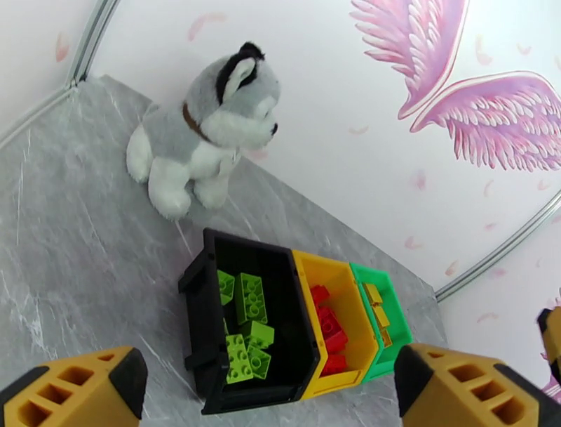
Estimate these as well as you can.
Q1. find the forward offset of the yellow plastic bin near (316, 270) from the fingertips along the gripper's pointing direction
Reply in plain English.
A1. About 10.5 inches.

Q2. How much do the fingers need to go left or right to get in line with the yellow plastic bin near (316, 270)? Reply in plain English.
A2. I'd say 2.4 inches right.

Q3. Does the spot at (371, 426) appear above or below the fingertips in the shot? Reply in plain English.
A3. The spot at (371, 426) appears below the fingertips in the shot.

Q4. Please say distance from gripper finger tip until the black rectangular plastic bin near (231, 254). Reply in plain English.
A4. That's about 9.5 inches.

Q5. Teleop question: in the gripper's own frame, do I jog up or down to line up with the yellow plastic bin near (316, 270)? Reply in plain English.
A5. Move down.

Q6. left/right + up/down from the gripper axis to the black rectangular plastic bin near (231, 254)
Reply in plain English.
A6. You'd move 1.8 inches left and 3.9 inches down.

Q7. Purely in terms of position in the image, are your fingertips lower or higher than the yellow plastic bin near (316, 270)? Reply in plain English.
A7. In the image, the fingertips appear lower than the yellow plastic bin near (316, 270).

